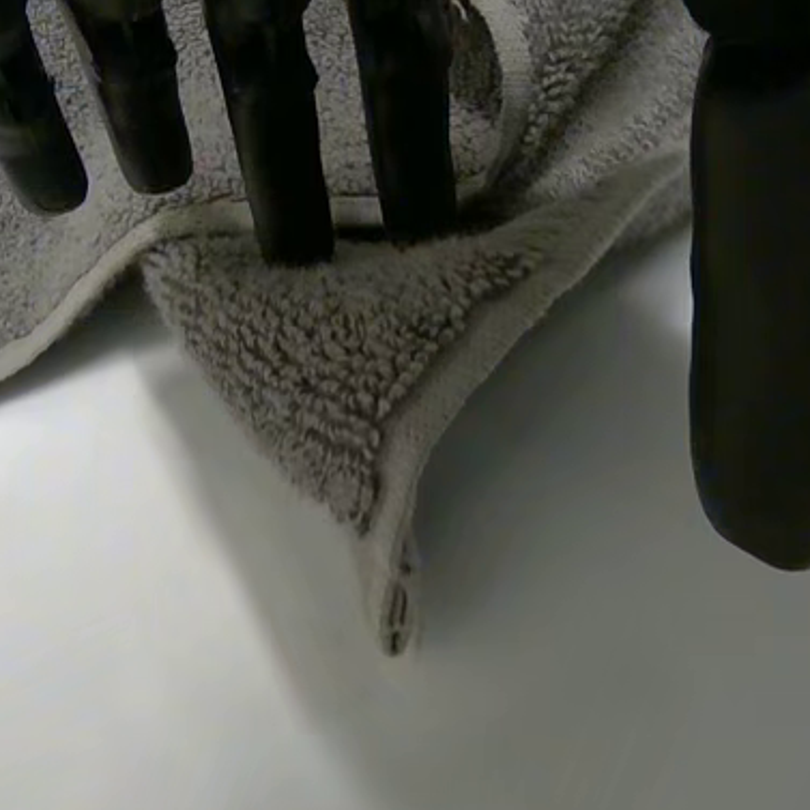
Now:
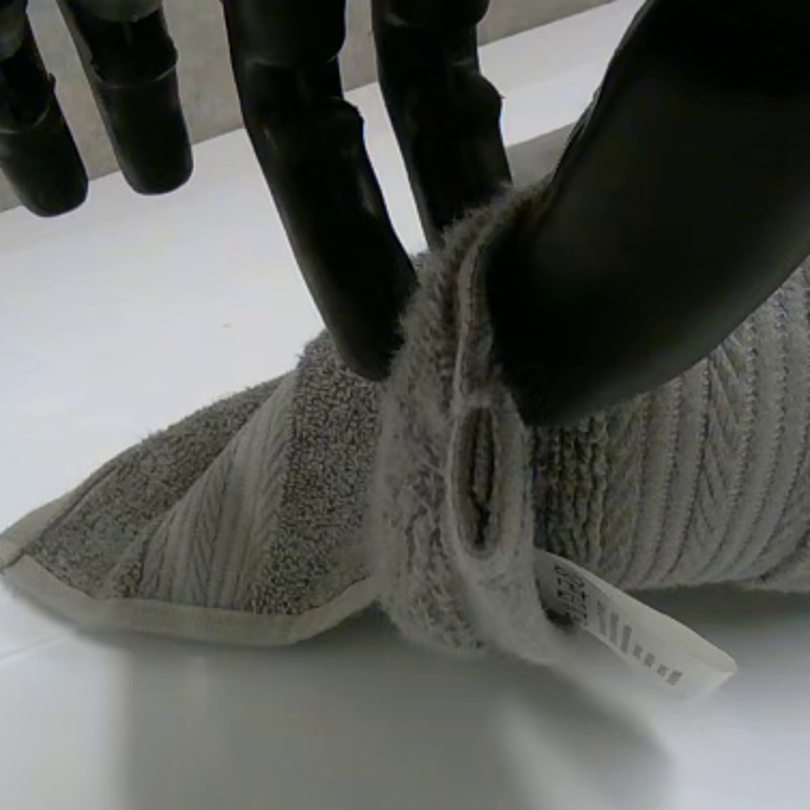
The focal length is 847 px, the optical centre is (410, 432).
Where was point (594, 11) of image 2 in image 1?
out of view
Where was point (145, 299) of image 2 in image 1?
out of view
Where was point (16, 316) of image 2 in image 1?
out of view
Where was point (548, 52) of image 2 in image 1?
out of view
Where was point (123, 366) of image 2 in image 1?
out of view
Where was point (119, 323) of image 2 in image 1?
out of view
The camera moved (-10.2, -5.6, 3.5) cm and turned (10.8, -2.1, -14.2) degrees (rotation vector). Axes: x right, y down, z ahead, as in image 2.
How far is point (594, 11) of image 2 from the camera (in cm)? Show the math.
Match in image 1: out of view, so can't triangulate
Estimated depth ≈ 73.8 cm
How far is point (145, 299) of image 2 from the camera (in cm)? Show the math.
Match in image 1: out of view, so can't triangulate
Estimated depth ≈ 43.1 cm
